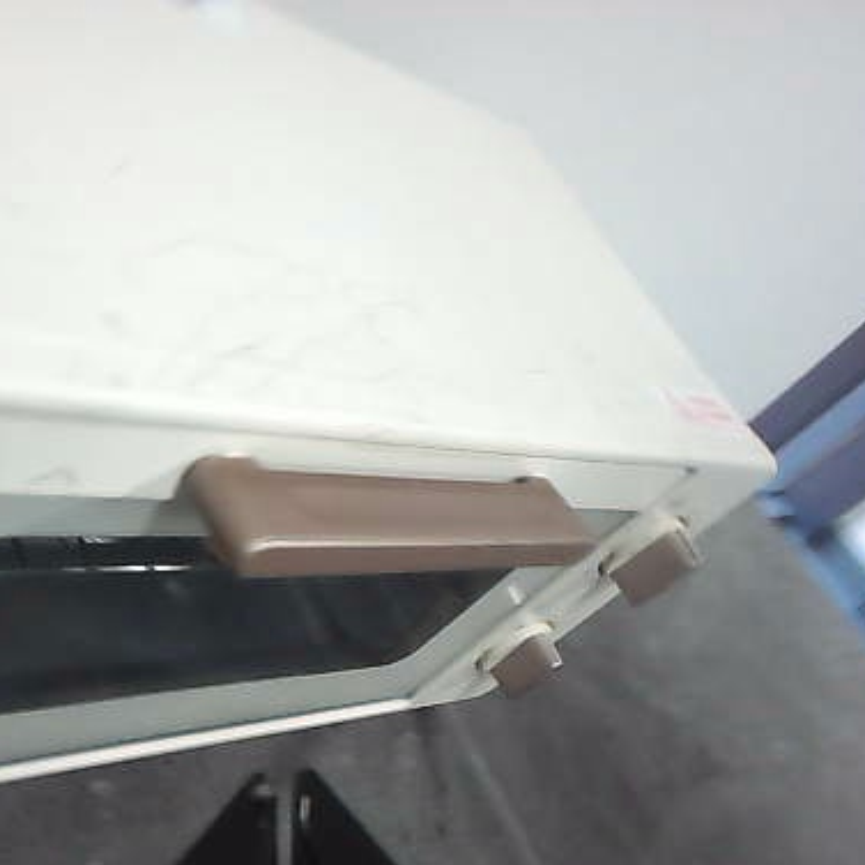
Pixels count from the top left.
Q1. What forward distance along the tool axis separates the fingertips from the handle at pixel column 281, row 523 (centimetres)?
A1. About 10.1 centimetres along the axis.

